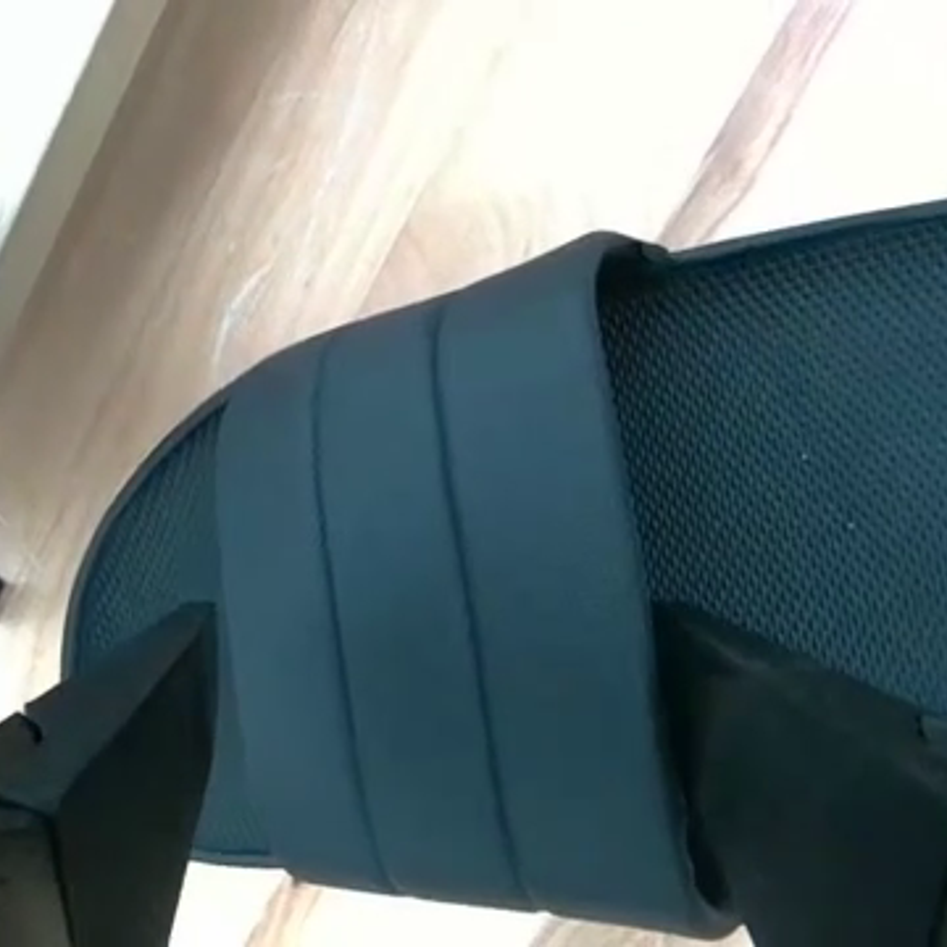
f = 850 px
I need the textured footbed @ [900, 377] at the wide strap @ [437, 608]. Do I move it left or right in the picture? left
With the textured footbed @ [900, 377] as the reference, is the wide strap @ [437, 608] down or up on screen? down
